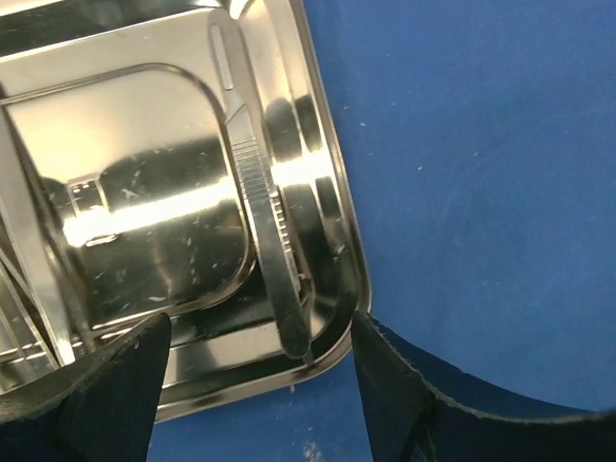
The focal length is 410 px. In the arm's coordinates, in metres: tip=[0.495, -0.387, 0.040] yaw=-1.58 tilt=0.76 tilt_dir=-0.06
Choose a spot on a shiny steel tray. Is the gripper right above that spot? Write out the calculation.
Shiny steel tray: pixel (156, 125)
Going straight down, the gripper lands at: (261, 310)
Gap right in the image ≈ -0.038 m
Gap up in the image ≈ 0.069 m
Image right, in the arm's axes = (cos(yaw), sin(yaw)) = (cos(-1.58), sin(-1.58)) = (-0.009, -1.000)
Image up, in the arm's axes = (-sin(yaw), cos(yaw)) = (1.000, -0.009)
Move = gap right · image right + gap up · image up = -0.038 · (-0.009, -1.000) + 0.069 · (1.000, -0.009) = (0.069, 0.037) m
Target = tip + move = (0.495, -0.387) + (0.069, 0.037) = (0.564, -0.350) m
Length of the move = √(0.069² + 0.037²) = 0.078 m
Lined up (within 0.02 m)? 0.078 ≥ 0.02, so no
